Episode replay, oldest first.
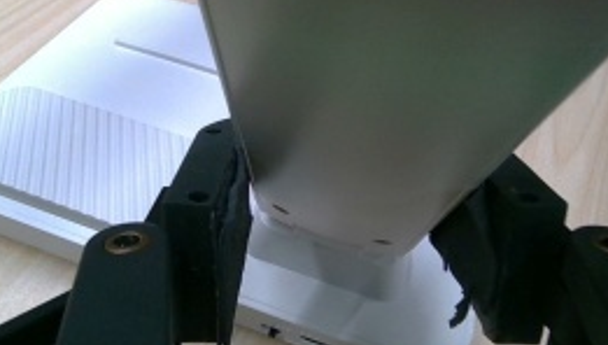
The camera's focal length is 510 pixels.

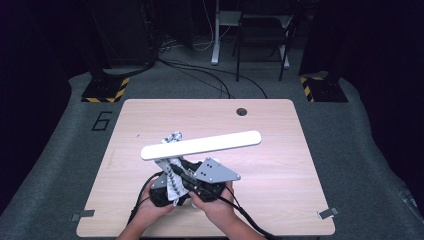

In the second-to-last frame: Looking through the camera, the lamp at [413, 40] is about 5cm away.
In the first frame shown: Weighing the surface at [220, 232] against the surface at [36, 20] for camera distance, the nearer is the surface at [220, 232].
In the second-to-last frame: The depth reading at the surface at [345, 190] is 9cm.
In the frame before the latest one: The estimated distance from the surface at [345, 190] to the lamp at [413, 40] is 4cm.
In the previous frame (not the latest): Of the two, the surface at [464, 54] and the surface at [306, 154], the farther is the surface at [306, 154].
